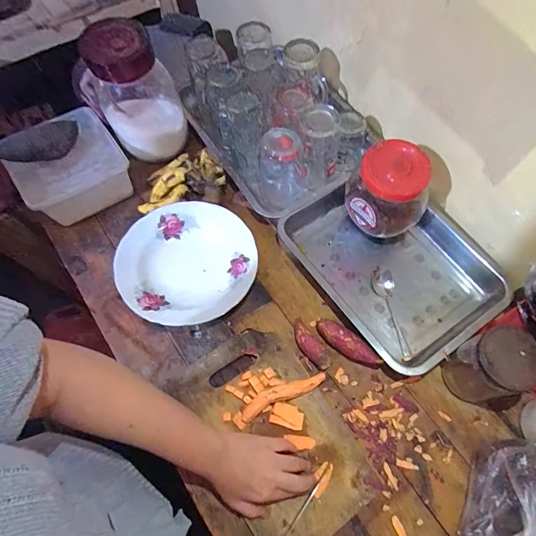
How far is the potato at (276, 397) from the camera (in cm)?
50.9
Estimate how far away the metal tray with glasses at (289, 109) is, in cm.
65.7
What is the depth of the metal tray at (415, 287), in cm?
60.3
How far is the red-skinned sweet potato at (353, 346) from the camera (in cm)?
54.7
